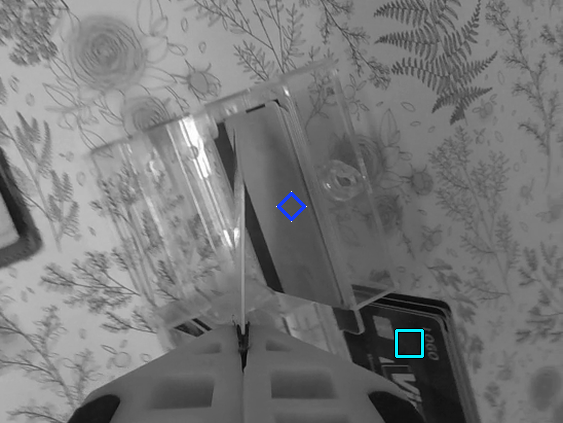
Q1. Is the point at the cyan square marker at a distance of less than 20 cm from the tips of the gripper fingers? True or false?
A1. True.

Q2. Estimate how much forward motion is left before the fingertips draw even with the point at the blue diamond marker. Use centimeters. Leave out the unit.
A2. 7.4

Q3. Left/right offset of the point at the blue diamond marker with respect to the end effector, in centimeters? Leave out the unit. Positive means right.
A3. 2.1

